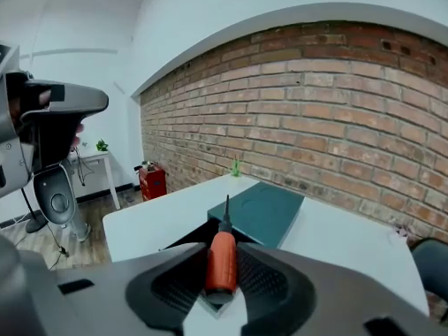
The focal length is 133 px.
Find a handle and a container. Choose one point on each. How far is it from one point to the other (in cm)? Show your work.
Handle: pixel (222, 262), depth: about 9.7 cm
Container: pixel (263, 210), depth: about 27.6 cm
Offset in the image plane: about 8.6 cm
Depth offset = 27.6 - 9.7 = 17.9 cm
Total distance = sqrt(offset in the image plane^2 + depth offset^2) = sqrt(8.6^2 + 17.9^2) = 19.9 cm
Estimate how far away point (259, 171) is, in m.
0.60
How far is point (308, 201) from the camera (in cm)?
44.9
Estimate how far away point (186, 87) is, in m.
0.81
